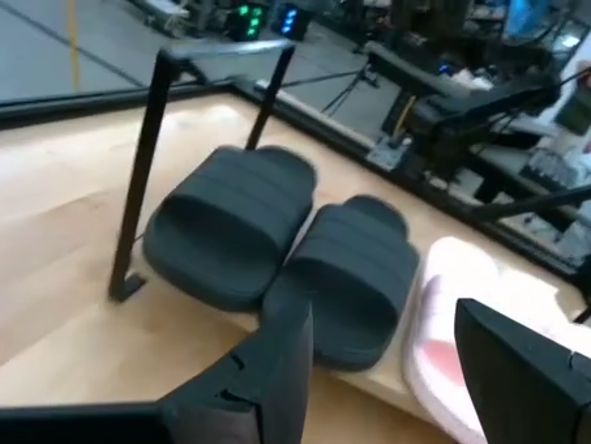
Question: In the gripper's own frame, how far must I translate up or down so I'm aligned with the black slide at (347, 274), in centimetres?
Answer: down by 6.4 centimetres

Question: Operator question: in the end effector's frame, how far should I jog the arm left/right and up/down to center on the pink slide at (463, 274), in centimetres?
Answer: right by 9.4 centimetres, down by 10.5 centimetres

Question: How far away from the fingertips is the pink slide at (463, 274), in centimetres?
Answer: 28.8 centimetres

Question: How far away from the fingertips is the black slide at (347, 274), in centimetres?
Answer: 17.6 centimetres

